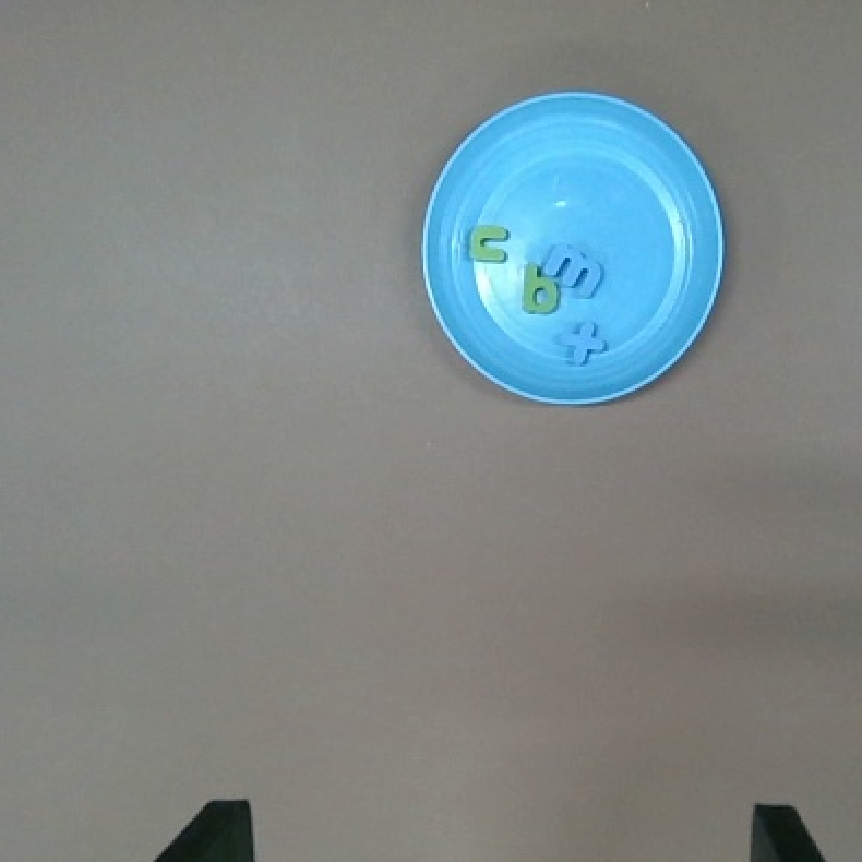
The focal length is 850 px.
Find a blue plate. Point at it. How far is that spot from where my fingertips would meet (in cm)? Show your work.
Where the fingertips would meet: pixel (501, 853), depth ≈ 16.4 cm
Blue plate: pixel (575, 219), depth ≈ 57.4 cm
Forward = object depth - fingertip depth = 57.4 - 16.4 = 41.0 cm
Right of the fingertips ≈ 2.4 cm
Down from the fingertips ≈ -27.5 cm
Distance = sqrt(forward^2 + right^2 + down^2) = sqrt(41.0^2 + 2.4^2 + (-27.5)^2) = 49.4 cm
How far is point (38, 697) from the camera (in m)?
0.66
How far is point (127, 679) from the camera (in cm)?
65.7
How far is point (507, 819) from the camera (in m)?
0.67
